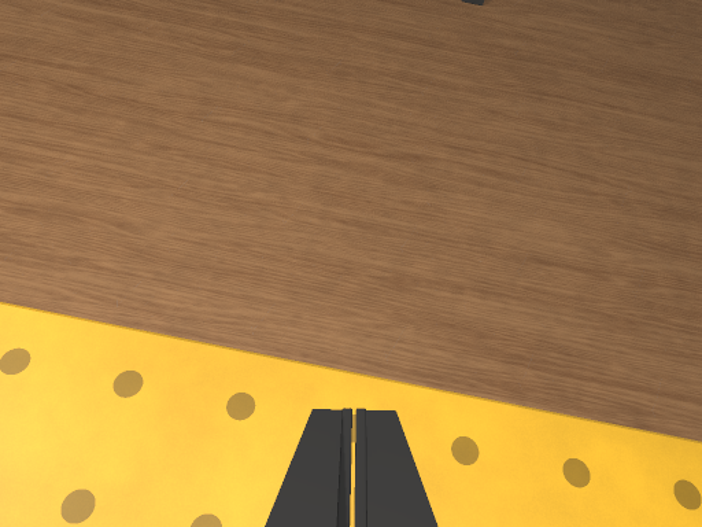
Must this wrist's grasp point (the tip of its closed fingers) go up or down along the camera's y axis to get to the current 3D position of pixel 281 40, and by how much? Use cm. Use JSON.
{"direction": "up", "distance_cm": 70.1}

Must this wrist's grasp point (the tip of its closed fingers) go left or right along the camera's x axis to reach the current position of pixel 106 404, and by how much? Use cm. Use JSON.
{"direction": "left", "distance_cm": 11.3}

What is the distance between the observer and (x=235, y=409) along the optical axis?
0.256 m

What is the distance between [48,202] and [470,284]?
96.9cm

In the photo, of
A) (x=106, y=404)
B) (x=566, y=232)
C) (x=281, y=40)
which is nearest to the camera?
(x=106, y=404)

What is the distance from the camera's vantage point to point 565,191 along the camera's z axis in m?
1.430

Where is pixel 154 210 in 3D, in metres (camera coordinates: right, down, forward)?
(-0.450, -0.121, 1.245)

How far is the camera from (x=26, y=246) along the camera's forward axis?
1.157 m

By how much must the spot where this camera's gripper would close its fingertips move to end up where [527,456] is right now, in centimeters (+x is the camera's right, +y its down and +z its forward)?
(8.4, 5.8, 14.7)

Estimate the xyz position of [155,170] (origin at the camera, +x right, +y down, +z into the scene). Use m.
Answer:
(-0.469, -0.222, 1.307)

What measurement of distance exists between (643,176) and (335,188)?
0.859 m

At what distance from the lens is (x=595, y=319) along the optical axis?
48.26 inches

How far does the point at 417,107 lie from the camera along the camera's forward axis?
1540 mm

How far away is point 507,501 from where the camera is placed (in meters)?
0.248

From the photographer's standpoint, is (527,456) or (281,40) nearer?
(527,456)

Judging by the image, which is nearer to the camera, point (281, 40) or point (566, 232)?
point (566, 232)

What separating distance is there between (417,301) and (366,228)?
8.59 inches

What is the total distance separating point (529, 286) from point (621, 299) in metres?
0.219

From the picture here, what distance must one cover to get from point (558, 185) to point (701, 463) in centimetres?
126.5

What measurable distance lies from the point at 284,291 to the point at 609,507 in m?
0.957

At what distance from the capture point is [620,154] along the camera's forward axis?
153.4 centimetres

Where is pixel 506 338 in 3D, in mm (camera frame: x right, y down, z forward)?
(335, 161, 1173)

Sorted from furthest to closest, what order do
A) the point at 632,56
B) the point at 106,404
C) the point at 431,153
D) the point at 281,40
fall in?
the point at 632,56
the point at 281,40
the point at 431,153
the point at 106,404

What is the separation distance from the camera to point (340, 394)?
0.873ft

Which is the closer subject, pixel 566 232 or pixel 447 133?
pixel 566 232

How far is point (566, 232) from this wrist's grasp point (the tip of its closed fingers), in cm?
135.6

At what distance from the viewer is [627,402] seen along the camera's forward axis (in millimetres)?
1124
